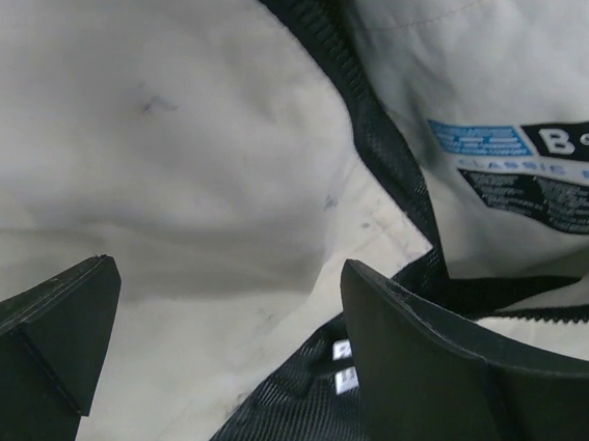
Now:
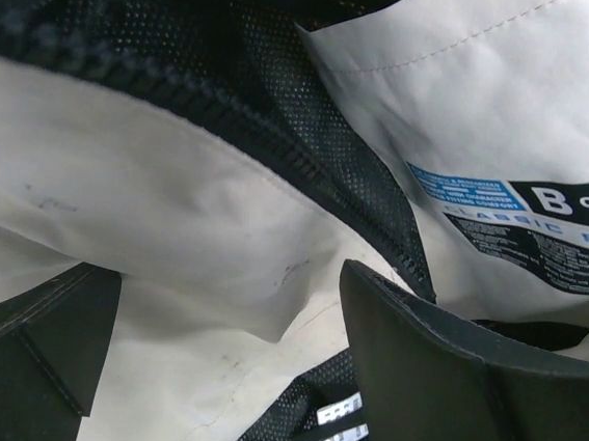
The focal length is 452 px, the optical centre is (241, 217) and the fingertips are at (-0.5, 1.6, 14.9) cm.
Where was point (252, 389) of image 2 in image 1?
[279, 339]
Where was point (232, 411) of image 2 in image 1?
[260, 358]
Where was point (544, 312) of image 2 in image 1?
[548, 258]
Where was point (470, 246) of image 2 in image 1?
[478, 203]
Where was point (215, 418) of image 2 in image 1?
[245, 364]
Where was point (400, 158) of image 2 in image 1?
[419, 117]
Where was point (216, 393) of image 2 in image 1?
[247, 343]
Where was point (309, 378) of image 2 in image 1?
[329, 324]
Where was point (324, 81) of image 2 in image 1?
[357, 44]
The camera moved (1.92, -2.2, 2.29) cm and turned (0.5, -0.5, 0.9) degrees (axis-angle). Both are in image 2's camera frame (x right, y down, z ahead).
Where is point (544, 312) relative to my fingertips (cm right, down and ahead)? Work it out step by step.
Same point in image 1: (548, 258)
Lens distortion: small
Without the rotation = (548, 258) rotated by (-0.5, 0.5, -0.9) degrees = (555, 257)
Shift in y = 257 − 312 = -55 px
Pixels from centre = 257 − 217 = 40 px
Depth = (focal length × move down − pixels from centre × move ahead) ÷ shift = (452 × (-2.2) − 40 × 2.29) ÷ (-55) = (-994.4 − 91.6) ÷ (-55) = -1086 ÷ (-55) = 19.7 cm
Right of the camera ≈ 13.3 cm
Down from the camera ≈ 4.3 cm
From the fingertips = (right, down, depth) − fingertips = (13.3, 4.3, 19.7) − (-0.5, 1.6, 14.9) = (13.8, 2.7, 4.8) cm
Between the fingers? no
